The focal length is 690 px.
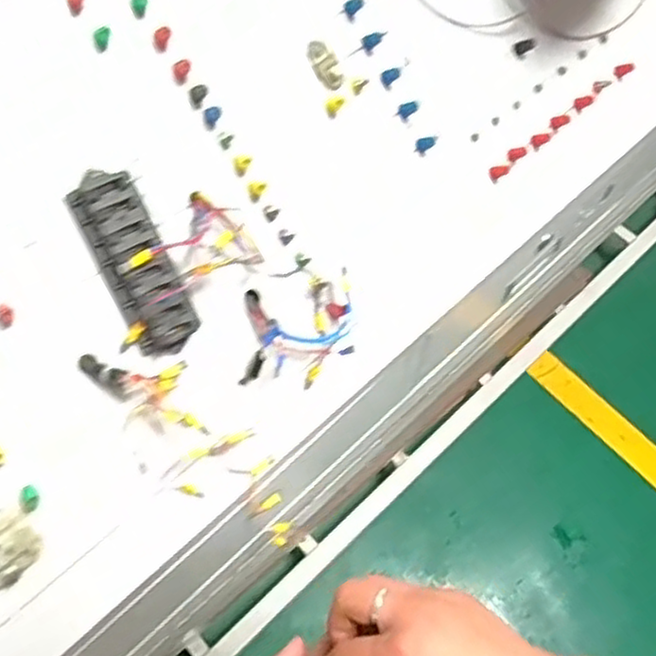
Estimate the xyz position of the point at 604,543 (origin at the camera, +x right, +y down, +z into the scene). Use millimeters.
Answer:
(645, 502, 1618)

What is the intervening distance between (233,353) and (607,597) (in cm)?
134.7

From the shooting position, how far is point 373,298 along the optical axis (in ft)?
2.089

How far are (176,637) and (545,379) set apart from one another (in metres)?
1.051

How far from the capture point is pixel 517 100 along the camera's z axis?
70.6cm

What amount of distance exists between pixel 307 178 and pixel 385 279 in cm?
12.0

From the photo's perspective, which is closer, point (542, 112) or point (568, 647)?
point (542, 112)

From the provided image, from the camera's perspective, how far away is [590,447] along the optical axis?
66.93 inches

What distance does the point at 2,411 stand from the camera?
0.498 m

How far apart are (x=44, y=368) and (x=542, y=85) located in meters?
0.554

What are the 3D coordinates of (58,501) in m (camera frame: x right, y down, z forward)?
(-0.205, 0.132, 0.526)

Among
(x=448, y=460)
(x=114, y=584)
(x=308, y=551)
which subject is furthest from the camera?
(x=448, y=460)

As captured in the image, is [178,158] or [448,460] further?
[448,460]

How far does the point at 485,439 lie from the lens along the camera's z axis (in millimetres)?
1681

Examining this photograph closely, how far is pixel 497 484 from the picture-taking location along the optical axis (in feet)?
5.422

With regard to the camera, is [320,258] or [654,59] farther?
[654,59]

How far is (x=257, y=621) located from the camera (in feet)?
4.591

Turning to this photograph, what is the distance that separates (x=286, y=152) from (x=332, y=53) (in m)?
0.098

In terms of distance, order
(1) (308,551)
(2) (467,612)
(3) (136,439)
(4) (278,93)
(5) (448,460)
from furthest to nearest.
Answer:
(5) (448,460), (1) (308,551), (4) (278,93), (3) (136,439), (2) (467,612)

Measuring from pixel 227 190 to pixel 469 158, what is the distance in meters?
0.256

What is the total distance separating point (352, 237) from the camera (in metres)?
0.618

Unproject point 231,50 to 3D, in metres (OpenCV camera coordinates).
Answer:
(-0.078, -0.224, 0.559)

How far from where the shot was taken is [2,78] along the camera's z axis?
0.494m
